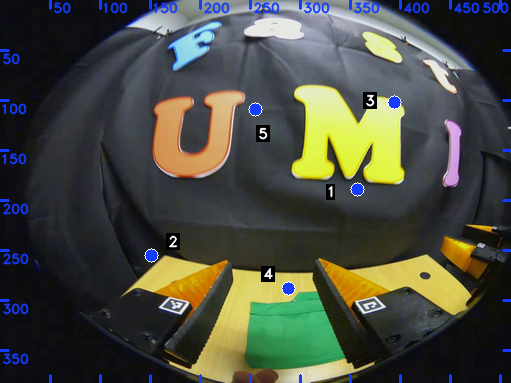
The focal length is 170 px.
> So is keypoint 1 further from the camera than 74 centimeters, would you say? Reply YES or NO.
NO
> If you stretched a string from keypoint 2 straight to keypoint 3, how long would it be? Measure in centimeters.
104.7
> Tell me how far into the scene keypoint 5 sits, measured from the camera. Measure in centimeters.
41.2
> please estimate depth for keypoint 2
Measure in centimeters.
53.7
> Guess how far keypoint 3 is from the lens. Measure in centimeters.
32.0
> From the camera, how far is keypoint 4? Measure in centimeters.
39.8
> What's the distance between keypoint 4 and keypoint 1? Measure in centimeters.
36.7
